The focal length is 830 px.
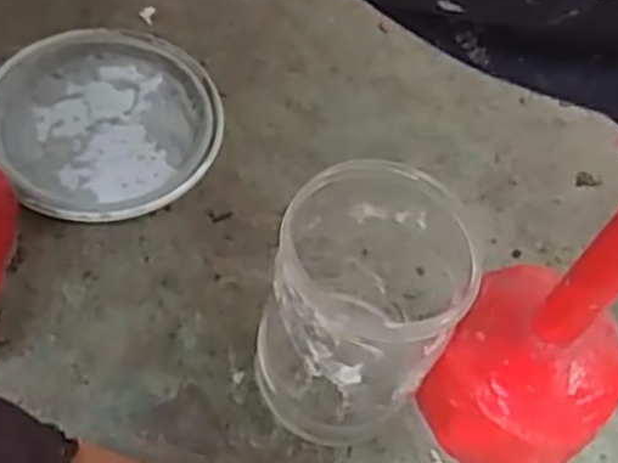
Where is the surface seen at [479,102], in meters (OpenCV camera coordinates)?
(0.139, -0.107, 0.686)

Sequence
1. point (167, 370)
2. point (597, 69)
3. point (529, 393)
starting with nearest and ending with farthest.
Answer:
1. point (597, 69)
2. point (529, 393)
3. point (167, 370)

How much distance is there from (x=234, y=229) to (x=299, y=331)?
17.3cm

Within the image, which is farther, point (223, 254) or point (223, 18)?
point (223, 18)

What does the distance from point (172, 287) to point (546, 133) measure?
0.329 meters

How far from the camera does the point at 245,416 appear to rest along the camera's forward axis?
0.507 meters

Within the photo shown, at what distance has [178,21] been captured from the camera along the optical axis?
0.680 m

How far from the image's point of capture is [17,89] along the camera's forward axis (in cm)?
60.8

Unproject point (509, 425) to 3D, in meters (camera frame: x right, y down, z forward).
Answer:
(0.104, 0.101, 0.458)

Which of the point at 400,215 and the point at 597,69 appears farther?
the point at 400,215

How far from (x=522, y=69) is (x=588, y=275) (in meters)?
0.266

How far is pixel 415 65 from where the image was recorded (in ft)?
2.268

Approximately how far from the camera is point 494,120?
2.222 ft

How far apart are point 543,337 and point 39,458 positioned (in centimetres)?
26.7

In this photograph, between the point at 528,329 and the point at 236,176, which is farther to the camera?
the point at 236,176

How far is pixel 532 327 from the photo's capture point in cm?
47.2

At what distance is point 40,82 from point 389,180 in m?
0.314

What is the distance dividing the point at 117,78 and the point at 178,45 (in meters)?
0.062

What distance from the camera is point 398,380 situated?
0.441 m

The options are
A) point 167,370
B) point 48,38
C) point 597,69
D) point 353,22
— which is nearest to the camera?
point 597,69

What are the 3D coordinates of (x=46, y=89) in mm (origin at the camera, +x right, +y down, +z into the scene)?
(-202, -109, 615)

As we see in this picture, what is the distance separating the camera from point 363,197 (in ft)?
1.509

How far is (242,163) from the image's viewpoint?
615 mm
